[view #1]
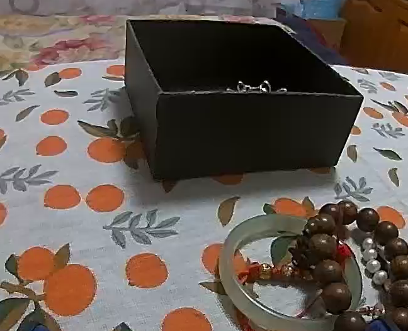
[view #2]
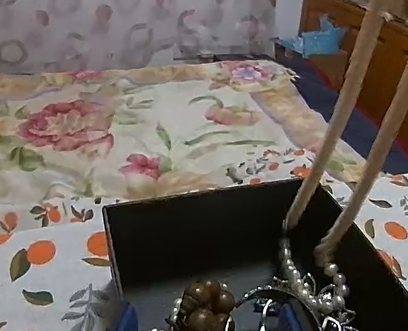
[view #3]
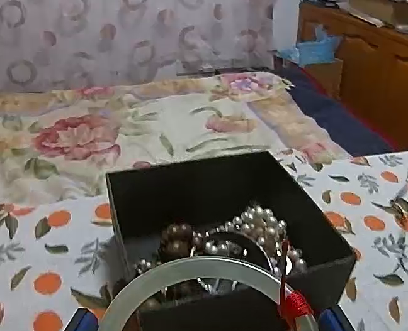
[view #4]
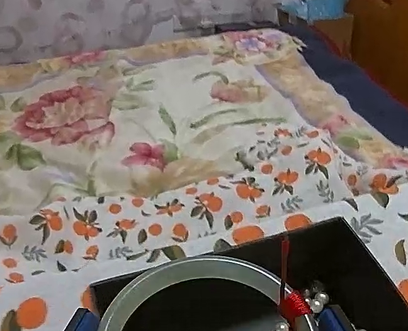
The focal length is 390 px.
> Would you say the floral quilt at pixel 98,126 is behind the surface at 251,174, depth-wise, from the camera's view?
yes
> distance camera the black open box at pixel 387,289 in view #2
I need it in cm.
17.1 centimetres
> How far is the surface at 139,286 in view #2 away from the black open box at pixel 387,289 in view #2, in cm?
13.9 centimetres
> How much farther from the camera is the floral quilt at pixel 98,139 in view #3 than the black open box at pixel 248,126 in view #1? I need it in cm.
83.5 centimetres
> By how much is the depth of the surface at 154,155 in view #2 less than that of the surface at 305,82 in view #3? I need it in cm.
57.7 centimetres
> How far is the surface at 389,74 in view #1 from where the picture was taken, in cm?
44.3 centimetres
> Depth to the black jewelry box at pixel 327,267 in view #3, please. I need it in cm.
20.0 centimetres
